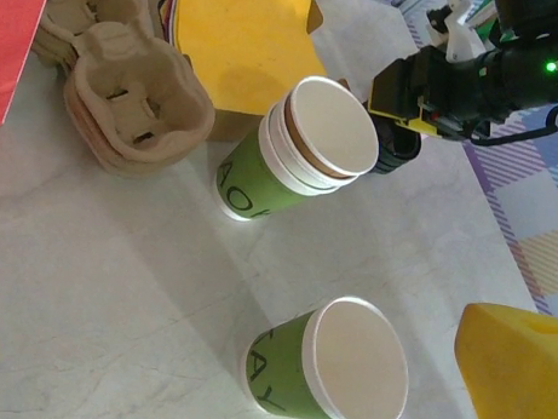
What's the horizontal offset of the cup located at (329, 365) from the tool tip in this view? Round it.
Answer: 9 cm to the right.
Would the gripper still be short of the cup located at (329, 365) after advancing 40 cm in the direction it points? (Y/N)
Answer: N.
